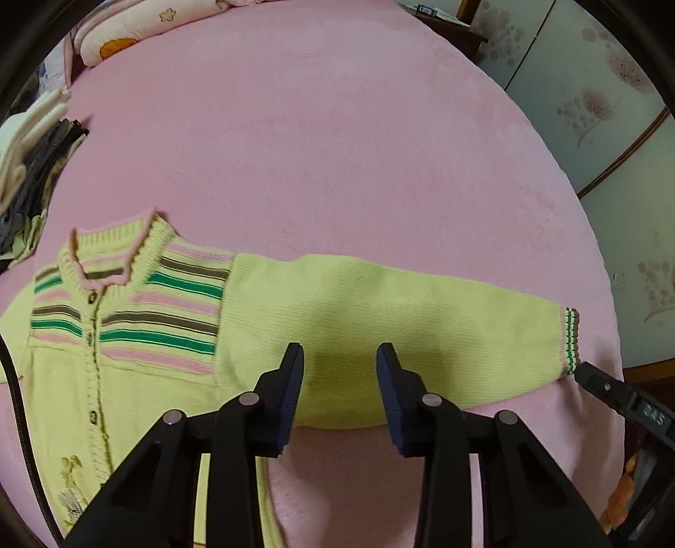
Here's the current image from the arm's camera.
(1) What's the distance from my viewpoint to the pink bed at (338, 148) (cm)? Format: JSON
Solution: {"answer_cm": 22.1}
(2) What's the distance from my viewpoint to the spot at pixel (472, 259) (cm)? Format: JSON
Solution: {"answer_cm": 19.2}
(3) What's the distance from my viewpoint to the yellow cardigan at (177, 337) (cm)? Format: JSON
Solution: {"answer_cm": 14.8}
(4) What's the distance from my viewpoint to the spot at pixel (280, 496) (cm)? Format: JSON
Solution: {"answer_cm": 12.4}
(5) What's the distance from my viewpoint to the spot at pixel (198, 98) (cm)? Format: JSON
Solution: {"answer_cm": 24.8}
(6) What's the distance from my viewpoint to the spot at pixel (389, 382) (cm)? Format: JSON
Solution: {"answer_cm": 8.9}
